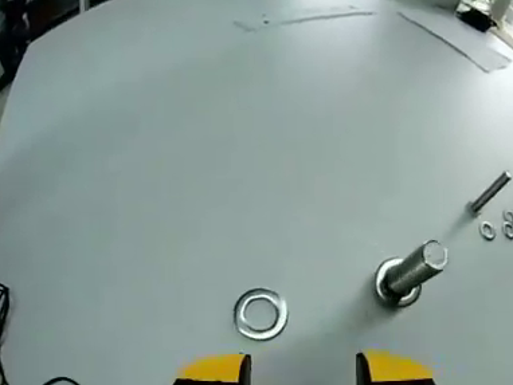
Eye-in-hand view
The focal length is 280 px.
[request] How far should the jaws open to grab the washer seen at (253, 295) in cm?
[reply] 3.7 cm
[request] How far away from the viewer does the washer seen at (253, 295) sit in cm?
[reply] 19.1 cm
